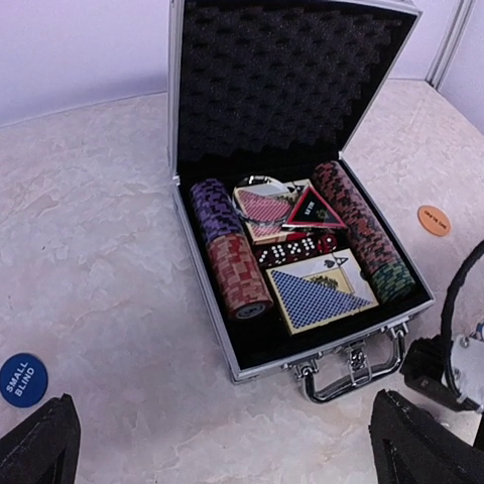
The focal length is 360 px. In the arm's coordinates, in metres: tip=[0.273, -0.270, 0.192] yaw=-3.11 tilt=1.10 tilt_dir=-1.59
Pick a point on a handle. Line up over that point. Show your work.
Handle: pixel (362, 373)
Spot straight below the gripper: (201, 453)
Gap right in the picture ≈ 0.138 m
Gap up in the picture ≈ 0.058 m
Picture right, in the arm's axes = (cos(yaw), sin(yaw)) = (cos(-3.11), sin(-3.11)) = (-1.000, -0.032)
Picture up, in the arm's axes = (-sin(yaw), cos(yaw)) = (0.032, -1.000)
Move = gap right × picture right + gap up × picture up = 0.138 × (-1.000, -0.032) + 0.058 × (0.032, -1.000) = (-0.136, -0.062) m
Goal = tip + move = (0.273, -0.270) + (-0.136, -0.062) = (0.137, -0.332) m
Length of the move = √((-0.136)² + (-0.062)²) = 0.149 m
Already lined up (within 0.02 m)? 0.149 ≥ 0.02, so no
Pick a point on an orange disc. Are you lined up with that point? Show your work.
Orange disc: pixel (434, 219)
Spot straight below the gripper: (201, 453)
Gap right in the picture ≈ 0.292 m
Gap up in the picture ≈ 0.242 m
Picture right, in the arm's axes = (cos(yaw), sin(yaw)) = (cos(-3.11), sin(-3.11)) = (-1.000, -0.032)
Picture up, in the arm's axes = (-sin(yaw), cos(yaw)) = (0.032, -1.000)
Move = gap right × picture right + gap up × picture up = 0.292 × (-1.000, -0.032) + 0.242 × (0.032, -1.000) = (-0.284, -0.251) m
Goal = tip + move = (0.273, -0.270) + (-0.284, -0.251) = (-0.011, -0.521) m
Length of the move = √((-0.284)² + (-0.251)²) = 0.379 m
Lined up (within 0.02 m)? 0.379 ≥ 0.02, so no
